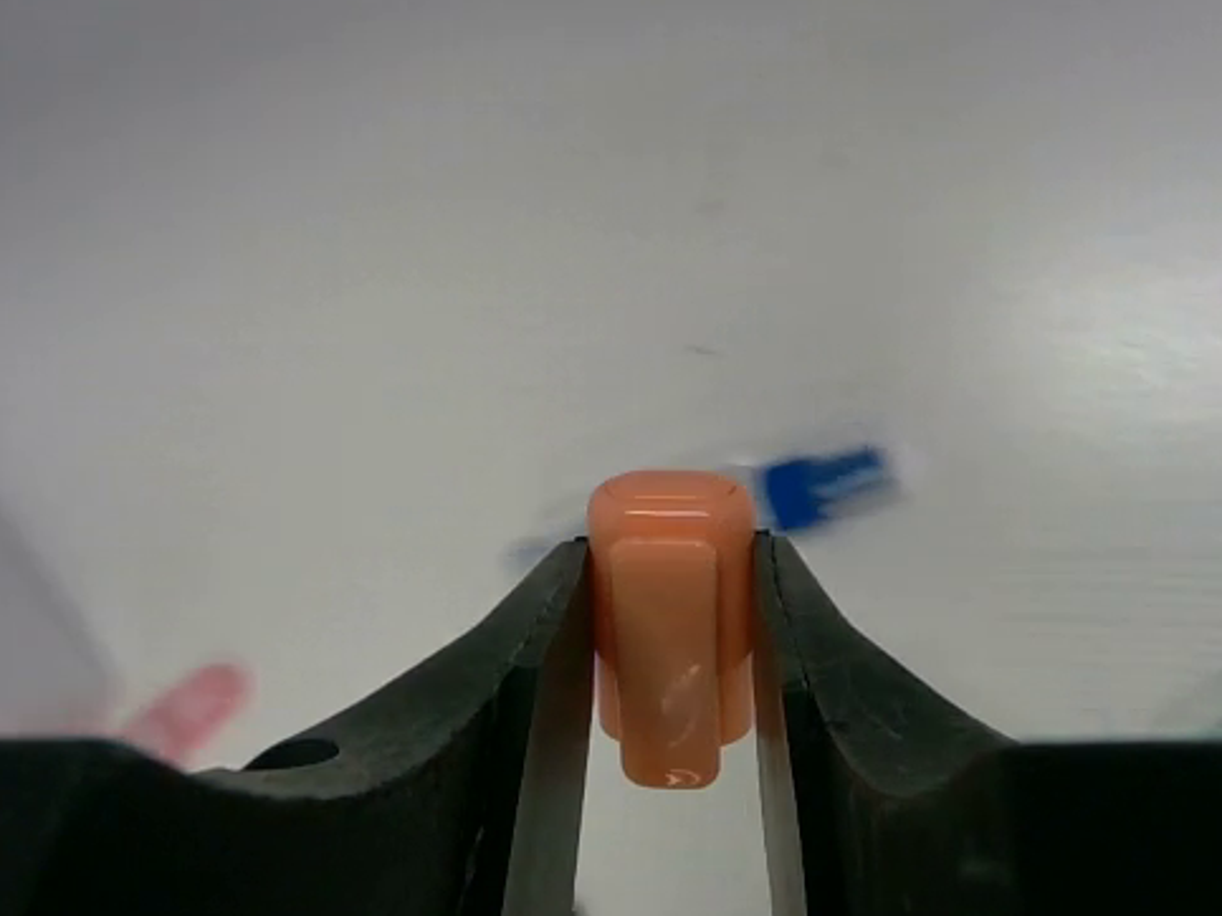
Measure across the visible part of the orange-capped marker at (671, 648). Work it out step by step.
Real span ≈ 4.6 cm
Edge pixels: (671, 471), (671, 788)
Span in the image = 788 - 471 = 317 px
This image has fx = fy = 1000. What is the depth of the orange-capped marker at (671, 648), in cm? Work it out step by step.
Depth = focal length · real span / span in the image = 1000 · 4.6 / 317 = 14.5 cm
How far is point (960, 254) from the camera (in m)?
0.318
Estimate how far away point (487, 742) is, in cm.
8.0
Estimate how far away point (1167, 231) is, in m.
0.296
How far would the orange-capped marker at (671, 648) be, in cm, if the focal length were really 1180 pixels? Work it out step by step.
Depth = focal length · real span / span in the image = 1180 · 4.6 / 317 = 17.1 cm
